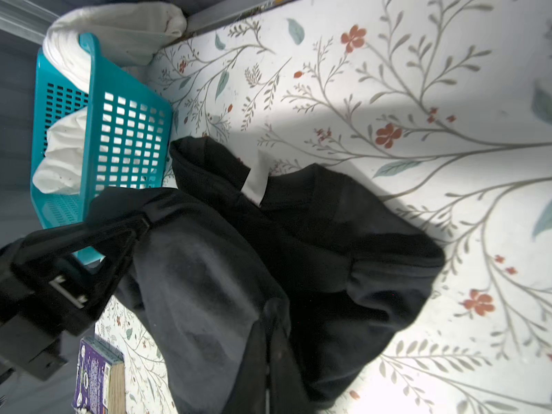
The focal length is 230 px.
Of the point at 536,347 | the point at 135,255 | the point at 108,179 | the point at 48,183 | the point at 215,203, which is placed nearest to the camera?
the point at 536,347

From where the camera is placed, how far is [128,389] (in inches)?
16.48

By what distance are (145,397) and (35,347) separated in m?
0.326

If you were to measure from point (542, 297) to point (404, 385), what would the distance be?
91mm

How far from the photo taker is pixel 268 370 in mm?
75

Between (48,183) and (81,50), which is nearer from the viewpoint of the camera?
(81,50)

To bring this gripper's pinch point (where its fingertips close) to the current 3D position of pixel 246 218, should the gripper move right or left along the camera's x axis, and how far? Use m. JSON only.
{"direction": "left", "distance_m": 0.024}

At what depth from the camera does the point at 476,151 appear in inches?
5.27

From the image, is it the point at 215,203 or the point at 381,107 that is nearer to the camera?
the point at 381,107

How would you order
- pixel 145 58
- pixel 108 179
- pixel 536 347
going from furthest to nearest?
pixel 145 58, pixel 108 179, pixel 536 347

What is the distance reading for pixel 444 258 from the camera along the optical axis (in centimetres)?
14.2

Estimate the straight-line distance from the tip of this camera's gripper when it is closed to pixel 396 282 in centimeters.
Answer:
9.3

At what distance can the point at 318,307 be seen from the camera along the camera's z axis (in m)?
0.174

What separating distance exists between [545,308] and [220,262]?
0.174 metres

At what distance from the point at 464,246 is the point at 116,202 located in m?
0.257

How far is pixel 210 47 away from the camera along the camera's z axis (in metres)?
0.271

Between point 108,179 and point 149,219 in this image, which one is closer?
point 149,219

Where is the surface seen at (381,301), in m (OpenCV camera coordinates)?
(0.066, 0.056, 0.150)

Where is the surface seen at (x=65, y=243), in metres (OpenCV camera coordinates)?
(-0.145, 0.023, 0.156)

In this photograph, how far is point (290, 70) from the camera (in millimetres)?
207

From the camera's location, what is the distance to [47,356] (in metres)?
0.141

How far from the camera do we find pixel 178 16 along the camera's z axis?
1.050 feet

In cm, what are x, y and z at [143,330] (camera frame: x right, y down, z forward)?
(-22.1, 19.1, 38.3)

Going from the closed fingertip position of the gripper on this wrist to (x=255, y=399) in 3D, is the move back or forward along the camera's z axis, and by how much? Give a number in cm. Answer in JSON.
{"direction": "back", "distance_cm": 3.6}

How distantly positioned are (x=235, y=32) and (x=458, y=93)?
0.220 m

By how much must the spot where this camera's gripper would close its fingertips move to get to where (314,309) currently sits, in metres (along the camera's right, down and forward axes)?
(0.032, 0.023, 0.079)

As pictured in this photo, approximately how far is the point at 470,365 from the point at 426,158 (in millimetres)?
115
